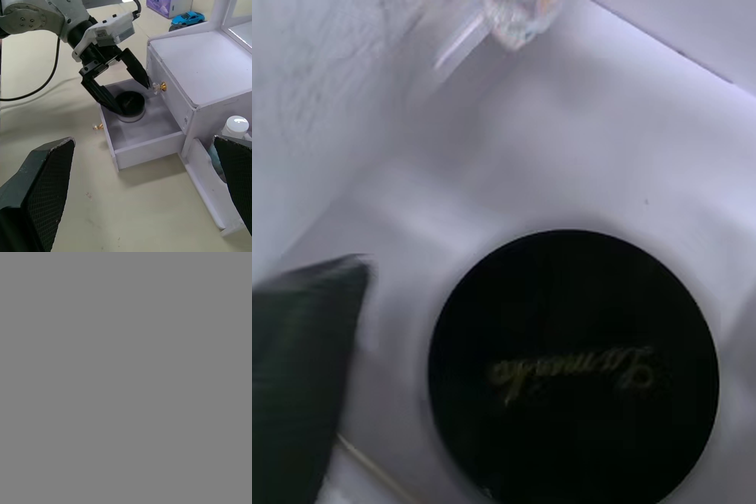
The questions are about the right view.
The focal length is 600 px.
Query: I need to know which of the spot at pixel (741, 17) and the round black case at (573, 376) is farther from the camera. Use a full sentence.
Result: Out of the spot at pixel (741, 17) and the round black case at (573, 376), the one further from the camera is the spot at pixel (741, 17).
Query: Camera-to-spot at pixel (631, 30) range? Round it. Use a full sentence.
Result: The depth of the spot at pixel (631, 30) is 16 centimetres.
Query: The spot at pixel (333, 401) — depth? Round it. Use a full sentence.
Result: From the viewpoint of this photo, the spot at pixel (333, 401) is 8 centimetres away.
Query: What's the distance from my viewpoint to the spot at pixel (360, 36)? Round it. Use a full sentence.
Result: The depth of the spot at pixel (360, 36) is 8 centimetres.
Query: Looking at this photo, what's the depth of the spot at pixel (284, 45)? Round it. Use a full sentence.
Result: The spot at pixel (284, 45) is at a depth of 7 centimetres.
